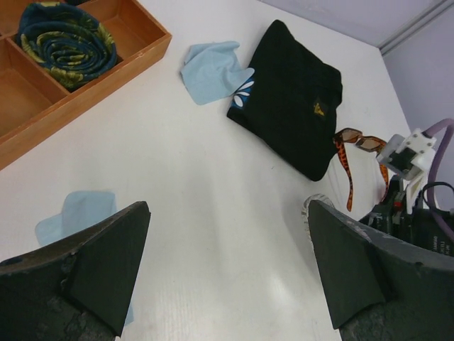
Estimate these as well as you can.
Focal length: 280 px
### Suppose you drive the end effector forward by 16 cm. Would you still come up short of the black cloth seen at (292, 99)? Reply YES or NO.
YES

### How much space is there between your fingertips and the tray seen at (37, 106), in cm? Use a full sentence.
The tray seen at (37, 106) sits 28.7 cm from the gripper's fingertips.

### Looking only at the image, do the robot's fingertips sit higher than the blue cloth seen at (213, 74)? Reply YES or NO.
NO.

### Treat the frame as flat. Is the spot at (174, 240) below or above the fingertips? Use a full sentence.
In the frame, the spot at (174, 240) is below the fingertips.

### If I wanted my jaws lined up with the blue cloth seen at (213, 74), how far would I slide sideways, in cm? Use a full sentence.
Centering the tool tip on the blue cloth seen at (213, 74) calls for a sideways translation of 2.4 cm to the left.

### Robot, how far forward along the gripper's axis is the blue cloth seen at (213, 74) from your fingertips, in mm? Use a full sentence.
Along the tool axis, the blue cloth seen at (213, 74) sits beyond the tool tip by 335 mm.

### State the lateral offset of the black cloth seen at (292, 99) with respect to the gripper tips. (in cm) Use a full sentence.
The left/right gap between the gripper fingers and the black cloth seen at (292, 99) measures 11.8 cm to the right.

